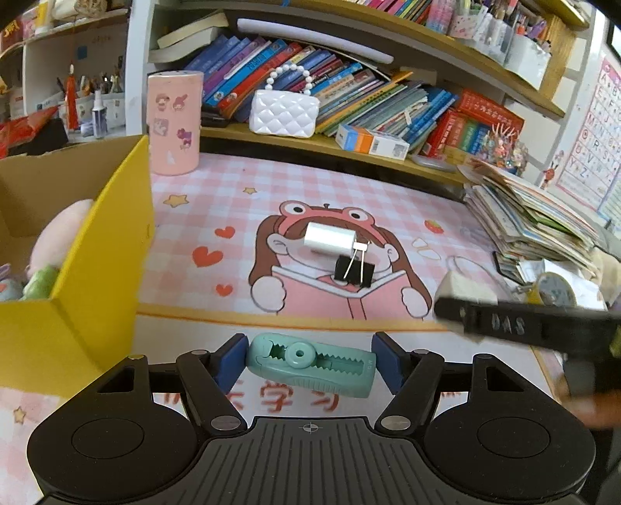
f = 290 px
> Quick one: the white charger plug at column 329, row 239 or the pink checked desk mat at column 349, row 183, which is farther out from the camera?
The pink checked desk mat
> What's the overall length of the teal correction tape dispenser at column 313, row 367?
5.8 cm
